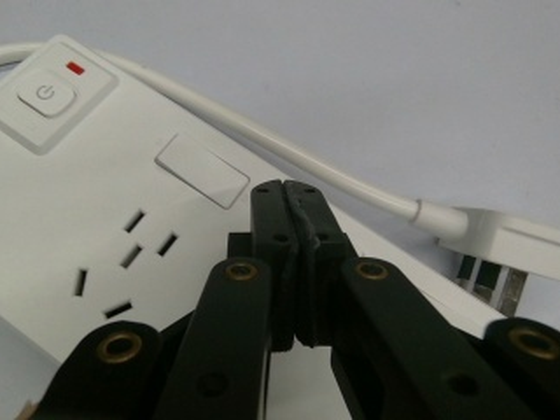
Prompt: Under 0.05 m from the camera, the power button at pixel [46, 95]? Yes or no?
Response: No.

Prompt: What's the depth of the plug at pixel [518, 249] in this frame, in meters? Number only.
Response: 0.126

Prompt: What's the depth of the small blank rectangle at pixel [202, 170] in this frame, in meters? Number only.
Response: 0.123

